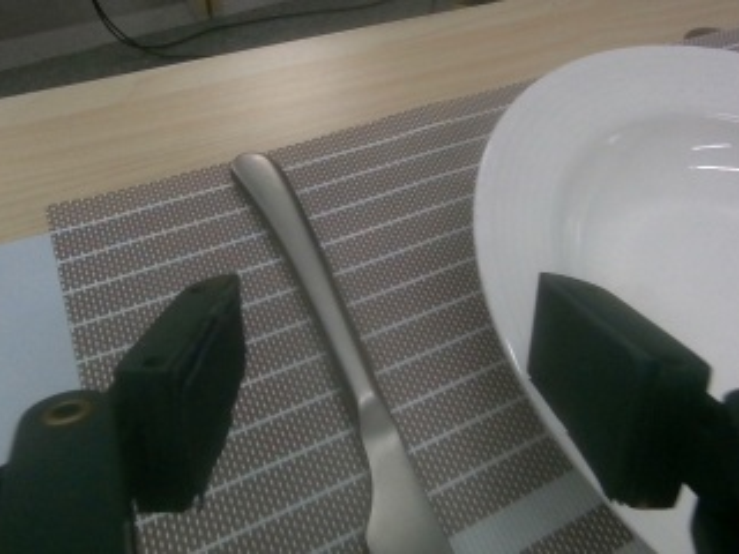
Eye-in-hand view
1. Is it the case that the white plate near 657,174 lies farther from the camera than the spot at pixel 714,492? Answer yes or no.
Yes.
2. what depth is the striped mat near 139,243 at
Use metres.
~0.168 m.
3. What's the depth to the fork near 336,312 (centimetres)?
~16.4 cm.
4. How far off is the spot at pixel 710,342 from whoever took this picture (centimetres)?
~17.7 cm.
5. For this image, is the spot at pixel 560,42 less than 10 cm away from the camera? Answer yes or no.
No.
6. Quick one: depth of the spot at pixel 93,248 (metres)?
~0.164 m.
